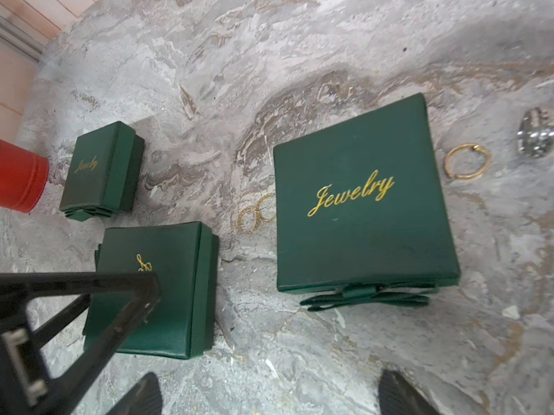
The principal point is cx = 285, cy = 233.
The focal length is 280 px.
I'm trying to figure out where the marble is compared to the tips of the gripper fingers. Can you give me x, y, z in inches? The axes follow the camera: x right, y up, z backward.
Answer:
4.6, 0.0, -1.0
